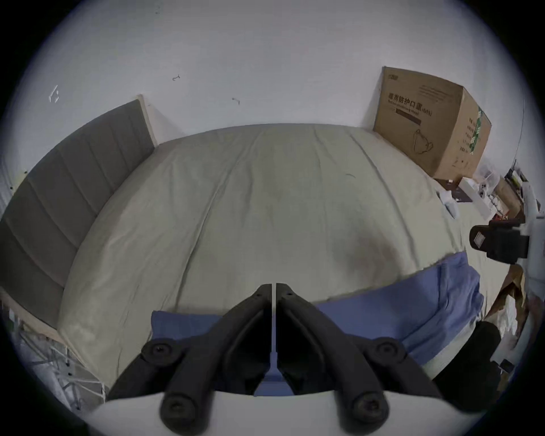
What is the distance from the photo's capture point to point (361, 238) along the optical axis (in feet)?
0.967

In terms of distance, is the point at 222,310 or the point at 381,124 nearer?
the point at 222,310

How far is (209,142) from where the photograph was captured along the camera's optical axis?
690mm

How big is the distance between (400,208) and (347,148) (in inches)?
14.67

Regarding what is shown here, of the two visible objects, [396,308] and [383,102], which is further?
[383,102]

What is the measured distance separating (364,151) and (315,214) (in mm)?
476

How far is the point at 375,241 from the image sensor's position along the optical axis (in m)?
0.287

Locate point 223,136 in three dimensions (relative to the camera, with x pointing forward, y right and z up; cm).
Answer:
(73.7, -25.3, 42.3)

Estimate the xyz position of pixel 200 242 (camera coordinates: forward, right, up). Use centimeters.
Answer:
(29.9, -14.4, -4.7)

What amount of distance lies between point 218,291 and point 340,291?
194mm

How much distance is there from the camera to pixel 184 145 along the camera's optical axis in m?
0.708

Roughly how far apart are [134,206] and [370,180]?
0.748 meters

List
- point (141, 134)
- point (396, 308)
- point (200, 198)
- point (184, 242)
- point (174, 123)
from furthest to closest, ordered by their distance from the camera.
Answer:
point (174, 123)
point (141, 134)
point (200, 198)
point (184, 242)
point (396, 308)

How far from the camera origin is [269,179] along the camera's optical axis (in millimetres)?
435

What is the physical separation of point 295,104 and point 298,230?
84.4 centimetres

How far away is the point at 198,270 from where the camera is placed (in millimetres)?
258

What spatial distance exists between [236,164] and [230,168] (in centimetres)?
2.8

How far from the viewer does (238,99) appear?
0.743m

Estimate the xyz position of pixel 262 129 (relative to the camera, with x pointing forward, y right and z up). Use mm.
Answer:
(769, -52, 469)

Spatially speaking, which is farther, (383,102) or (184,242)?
(383,102)

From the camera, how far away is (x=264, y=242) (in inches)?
11.72

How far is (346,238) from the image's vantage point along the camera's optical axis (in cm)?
29.7

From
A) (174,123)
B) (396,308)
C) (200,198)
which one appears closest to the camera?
(396,308)
